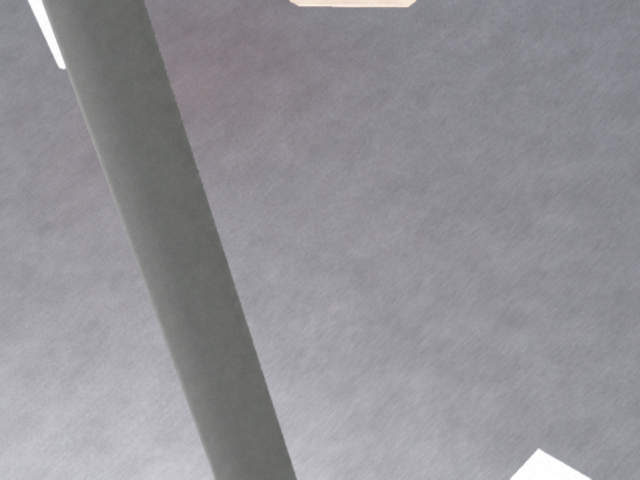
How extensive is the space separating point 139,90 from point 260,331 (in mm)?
1529

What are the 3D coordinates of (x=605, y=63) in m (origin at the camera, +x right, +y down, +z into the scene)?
(0.417, -0.258, 2.531)

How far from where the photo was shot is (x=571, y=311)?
221.7 cm

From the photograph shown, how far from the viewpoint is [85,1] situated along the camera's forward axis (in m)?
0.78

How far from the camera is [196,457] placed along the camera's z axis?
220.2cm

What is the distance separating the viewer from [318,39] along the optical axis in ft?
8.98

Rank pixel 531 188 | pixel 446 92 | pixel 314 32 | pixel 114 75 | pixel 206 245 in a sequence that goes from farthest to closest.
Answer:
pixel 314 32 > pixel 446 92 > pixel 531 188 > pixel 206 245 > pixel 114 75

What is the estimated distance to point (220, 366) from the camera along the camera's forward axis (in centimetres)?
91.8

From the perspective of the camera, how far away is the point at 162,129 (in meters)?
0.83

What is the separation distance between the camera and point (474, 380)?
7.143ft

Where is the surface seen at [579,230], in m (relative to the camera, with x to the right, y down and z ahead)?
(0.346, -0.013, 2.312)

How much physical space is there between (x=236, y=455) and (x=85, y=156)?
69.46 inches

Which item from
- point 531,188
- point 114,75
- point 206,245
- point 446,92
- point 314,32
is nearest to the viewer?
point 114,75

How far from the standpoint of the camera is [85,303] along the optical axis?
2.45 metres

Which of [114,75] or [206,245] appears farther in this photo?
[206,245]

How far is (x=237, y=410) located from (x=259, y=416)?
1.7 cm

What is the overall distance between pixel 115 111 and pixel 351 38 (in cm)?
192.7

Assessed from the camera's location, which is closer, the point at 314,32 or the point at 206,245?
the point at 206,245

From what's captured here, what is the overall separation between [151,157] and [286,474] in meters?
0.24

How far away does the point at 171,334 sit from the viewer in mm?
908

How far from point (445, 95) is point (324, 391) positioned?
0.56 meters

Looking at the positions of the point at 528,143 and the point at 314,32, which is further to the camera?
the point at 314,32

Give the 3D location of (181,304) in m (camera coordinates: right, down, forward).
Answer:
(-0.071, 0.033, 0.889)
